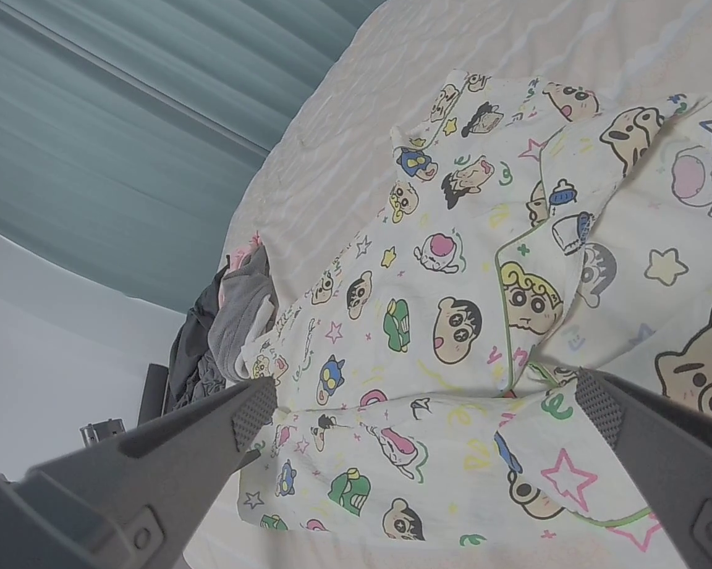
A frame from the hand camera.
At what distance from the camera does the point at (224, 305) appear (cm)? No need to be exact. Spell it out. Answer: sixty-three centimetres
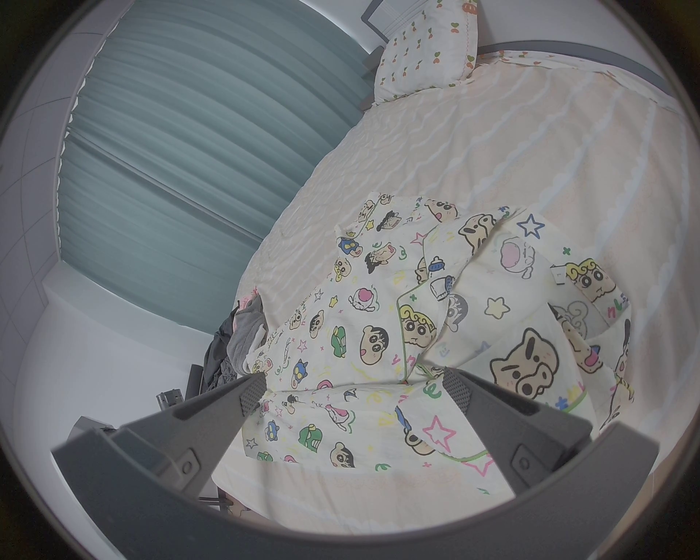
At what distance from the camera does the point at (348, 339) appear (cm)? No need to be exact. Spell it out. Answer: twenty-five centimetres
